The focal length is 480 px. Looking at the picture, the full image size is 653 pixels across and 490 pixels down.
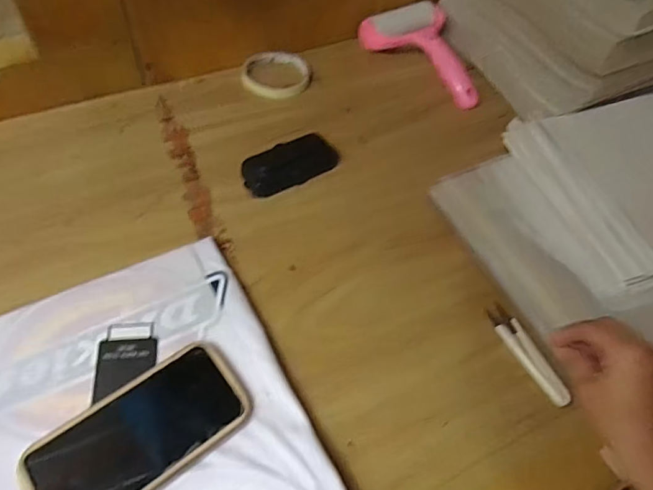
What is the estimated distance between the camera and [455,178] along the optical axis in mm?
546

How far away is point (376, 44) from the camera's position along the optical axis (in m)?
0.656

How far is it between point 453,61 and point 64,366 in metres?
0.566

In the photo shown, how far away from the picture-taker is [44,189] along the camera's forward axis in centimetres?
49.6

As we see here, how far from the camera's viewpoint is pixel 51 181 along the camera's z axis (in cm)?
50.3

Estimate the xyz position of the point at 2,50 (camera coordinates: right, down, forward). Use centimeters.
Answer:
(-35.5, -21.3, 50.8)

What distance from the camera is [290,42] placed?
668 mm

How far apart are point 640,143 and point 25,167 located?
0.684 metres

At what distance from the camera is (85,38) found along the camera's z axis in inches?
20.60

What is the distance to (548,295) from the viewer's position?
48.4 cm

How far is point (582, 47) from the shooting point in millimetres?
548

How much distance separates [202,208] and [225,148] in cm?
9.0

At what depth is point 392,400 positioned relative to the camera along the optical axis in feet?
1.347

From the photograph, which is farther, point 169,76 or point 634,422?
point 169,76

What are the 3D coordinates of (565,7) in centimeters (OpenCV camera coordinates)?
(27.0, -26.9, 54.9)

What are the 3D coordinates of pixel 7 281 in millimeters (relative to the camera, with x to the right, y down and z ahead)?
(-304, 35, 442)

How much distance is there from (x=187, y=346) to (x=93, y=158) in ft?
0.873

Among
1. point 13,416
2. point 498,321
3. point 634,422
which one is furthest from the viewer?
point 498,321

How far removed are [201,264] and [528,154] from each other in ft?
1.276

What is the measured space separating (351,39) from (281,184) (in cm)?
30.7

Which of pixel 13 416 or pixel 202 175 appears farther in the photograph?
pixel 202 175

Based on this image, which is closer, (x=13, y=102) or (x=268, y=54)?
(x=13, y=102)

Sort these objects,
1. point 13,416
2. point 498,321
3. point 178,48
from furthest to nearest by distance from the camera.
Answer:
point 178,48
point 498,321
point 13,416
